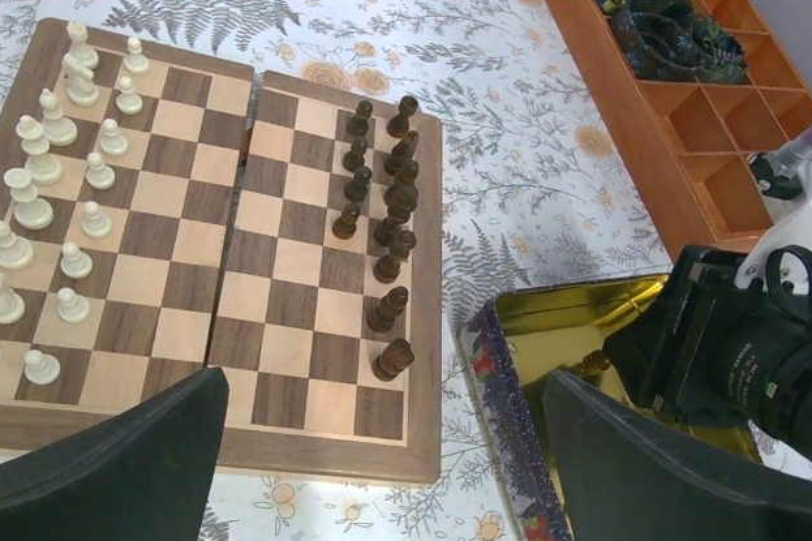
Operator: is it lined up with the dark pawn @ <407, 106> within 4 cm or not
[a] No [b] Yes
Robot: a
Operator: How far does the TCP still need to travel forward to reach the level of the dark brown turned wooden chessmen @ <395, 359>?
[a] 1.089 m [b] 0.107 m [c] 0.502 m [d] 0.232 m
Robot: b
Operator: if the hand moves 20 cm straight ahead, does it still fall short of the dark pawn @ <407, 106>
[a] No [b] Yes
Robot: b
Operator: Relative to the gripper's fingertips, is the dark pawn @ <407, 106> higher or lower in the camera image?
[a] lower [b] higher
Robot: b
